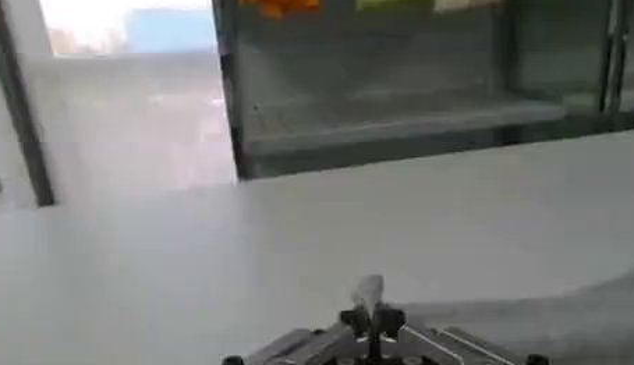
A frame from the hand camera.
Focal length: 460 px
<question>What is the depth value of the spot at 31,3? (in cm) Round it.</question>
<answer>~152 centimetres.</answer>
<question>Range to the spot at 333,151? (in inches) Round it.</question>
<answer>~60 inches.</answer>
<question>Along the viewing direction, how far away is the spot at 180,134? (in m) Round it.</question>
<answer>~1.67 metres.</answer>
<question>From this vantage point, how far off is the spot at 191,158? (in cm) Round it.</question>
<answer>~170 centimetres.</answer>
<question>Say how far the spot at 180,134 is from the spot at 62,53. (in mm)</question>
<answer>~444 millimetres.</answer>
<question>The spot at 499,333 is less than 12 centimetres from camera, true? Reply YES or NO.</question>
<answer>NO.</answer>
